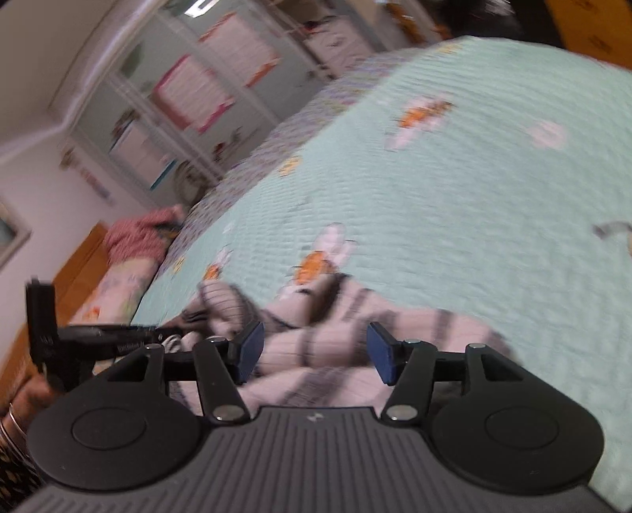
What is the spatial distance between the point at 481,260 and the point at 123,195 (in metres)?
2.940

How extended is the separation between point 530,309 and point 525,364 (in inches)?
1.55

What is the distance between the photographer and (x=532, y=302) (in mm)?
162

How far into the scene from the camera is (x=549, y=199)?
0.191 metres

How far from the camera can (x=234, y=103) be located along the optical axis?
2.119 metres

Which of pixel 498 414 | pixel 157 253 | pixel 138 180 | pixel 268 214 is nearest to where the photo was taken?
pixel 498 414

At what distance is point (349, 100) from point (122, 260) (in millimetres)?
1348

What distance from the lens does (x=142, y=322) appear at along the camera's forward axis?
0.925m

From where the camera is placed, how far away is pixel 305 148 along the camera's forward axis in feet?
2.685

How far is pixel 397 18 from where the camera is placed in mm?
3088

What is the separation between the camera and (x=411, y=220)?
0.308m

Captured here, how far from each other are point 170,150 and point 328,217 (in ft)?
8.027

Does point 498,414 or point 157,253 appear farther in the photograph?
point 157,253

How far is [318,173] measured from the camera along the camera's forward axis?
613mm

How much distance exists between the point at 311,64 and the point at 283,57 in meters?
0.239

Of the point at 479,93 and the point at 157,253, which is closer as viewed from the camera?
the point at 479,93

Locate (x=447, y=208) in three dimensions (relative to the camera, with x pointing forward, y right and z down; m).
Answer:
(0.278, 0.132, -0.050)

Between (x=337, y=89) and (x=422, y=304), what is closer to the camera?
(x=422, y=304)

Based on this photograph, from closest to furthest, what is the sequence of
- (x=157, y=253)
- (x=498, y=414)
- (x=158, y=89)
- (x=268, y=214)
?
(x=498, y=414)
(x=268, y=214)
(x=157, y=253)
(x=158, y=89)

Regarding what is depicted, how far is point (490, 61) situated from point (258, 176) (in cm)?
83.9

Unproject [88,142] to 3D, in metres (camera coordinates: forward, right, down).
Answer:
(2.068, -2.269, -1.137)

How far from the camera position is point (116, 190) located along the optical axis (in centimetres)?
225.8

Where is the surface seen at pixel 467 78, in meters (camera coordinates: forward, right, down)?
(0.415, 0.274, -0.329)
